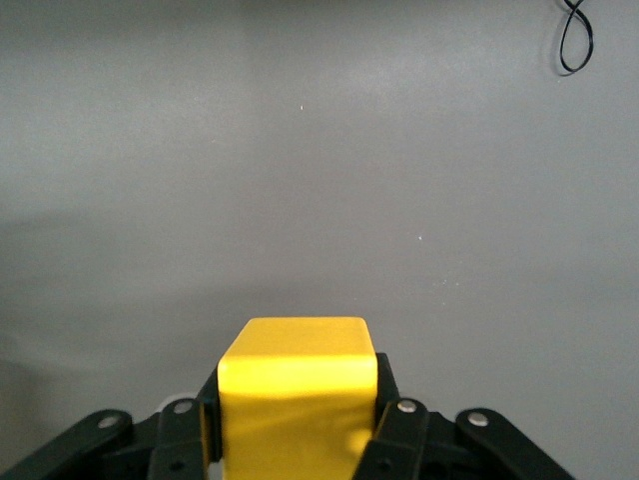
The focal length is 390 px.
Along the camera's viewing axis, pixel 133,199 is 21.2in out.
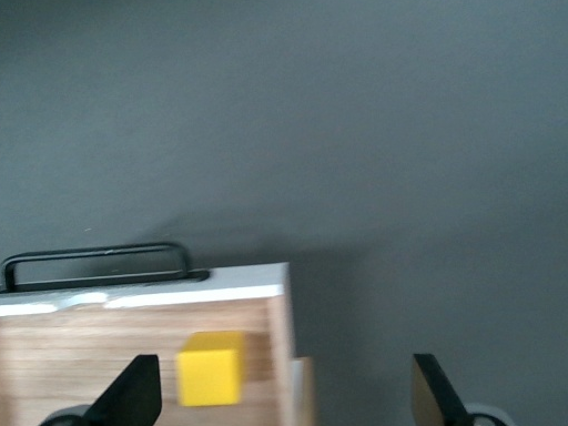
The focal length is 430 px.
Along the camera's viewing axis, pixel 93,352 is 16.4in out.
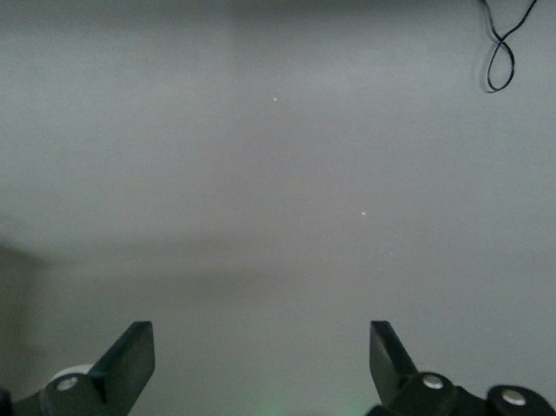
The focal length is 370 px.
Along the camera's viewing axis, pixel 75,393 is 4.1in out.
